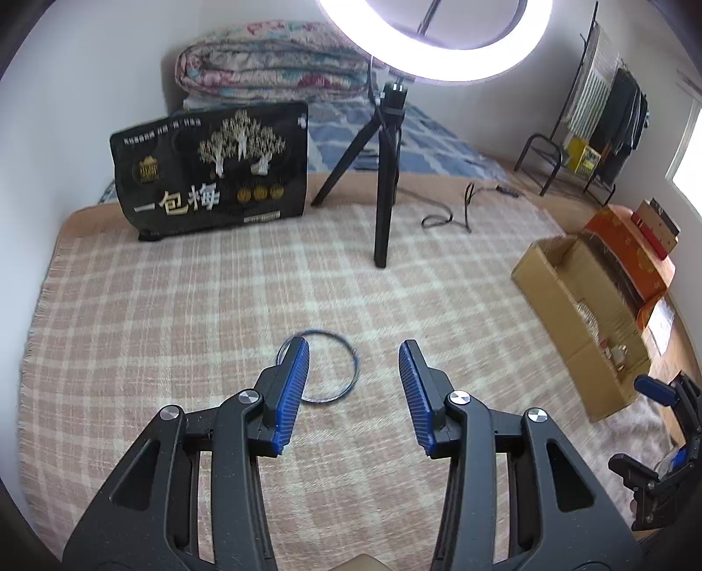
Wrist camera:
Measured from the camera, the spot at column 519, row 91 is 132.0 cm away.
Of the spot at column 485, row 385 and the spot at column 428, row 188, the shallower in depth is the spot at column 485, row 385.
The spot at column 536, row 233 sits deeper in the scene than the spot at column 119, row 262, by 20.1 cm.
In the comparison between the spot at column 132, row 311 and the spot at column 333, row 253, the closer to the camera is the spot at column 132, row 311.
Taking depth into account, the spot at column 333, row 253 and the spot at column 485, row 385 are 21.9 cm apart.
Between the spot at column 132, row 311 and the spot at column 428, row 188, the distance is 47.6 cm.
